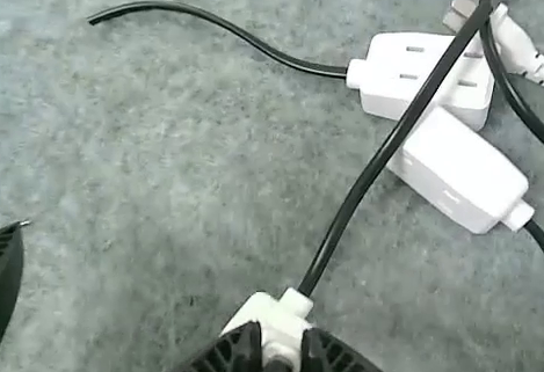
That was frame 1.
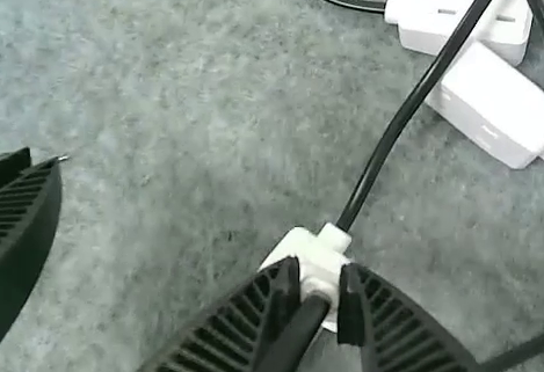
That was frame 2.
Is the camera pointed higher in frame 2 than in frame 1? no
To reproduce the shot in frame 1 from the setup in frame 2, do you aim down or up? up
